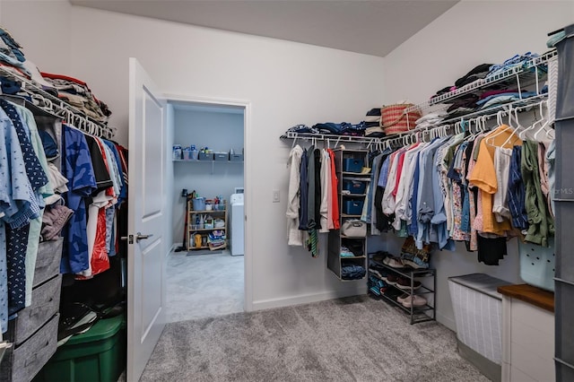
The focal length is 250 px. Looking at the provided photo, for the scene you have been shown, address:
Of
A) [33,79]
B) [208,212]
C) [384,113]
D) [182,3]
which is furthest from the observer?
[208,212]

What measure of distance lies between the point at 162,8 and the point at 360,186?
7.77ft

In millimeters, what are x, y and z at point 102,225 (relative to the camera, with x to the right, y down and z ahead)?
(-1052, 197, 1422)

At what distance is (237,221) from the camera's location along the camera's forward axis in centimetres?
459

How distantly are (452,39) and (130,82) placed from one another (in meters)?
2.56

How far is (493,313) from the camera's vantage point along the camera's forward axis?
1.55 meters

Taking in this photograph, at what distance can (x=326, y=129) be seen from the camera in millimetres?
2543

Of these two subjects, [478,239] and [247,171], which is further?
[247,171]

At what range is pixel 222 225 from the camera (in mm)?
4887

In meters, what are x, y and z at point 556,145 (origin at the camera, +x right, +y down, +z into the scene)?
(1.04, -0.17, 0.96)

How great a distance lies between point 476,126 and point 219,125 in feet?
14.4

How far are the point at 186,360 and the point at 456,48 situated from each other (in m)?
3.26

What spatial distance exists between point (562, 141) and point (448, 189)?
2.50 ft

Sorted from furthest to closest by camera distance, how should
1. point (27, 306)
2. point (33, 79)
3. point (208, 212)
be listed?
point (208, 212)
point (33, 79)
point (27, 306)

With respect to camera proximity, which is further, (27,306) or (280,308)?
(280,308)

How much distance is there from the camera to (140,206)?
1578mm

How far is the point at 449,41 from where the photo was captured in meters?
2.19

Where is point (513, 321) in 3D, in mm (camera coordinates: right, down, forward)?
(1273, 733, 1400)

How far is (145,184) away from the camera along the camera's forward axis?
1663 mm

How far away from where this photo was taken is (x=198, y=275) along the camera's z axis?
3482 mm

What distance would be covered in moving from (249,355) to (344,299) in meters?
1.27

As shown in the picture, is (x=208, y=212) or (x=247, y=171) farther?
(x=208, y=212)

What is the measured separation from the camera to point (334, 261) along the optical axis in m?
2.51
